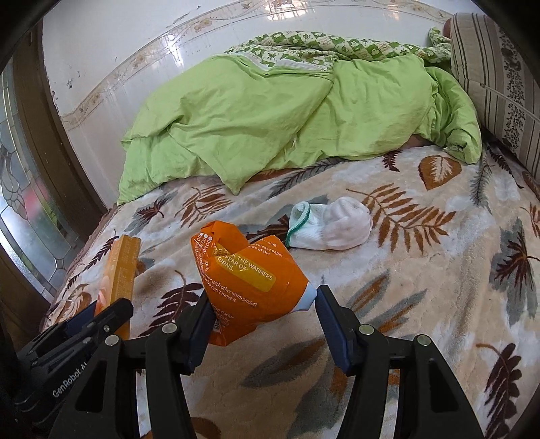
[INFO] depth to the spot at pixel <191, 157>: 0.400 meters
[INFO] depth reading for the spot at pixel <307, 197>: 0.318 meters
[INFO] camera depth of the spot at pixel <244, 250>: 0.108 meters
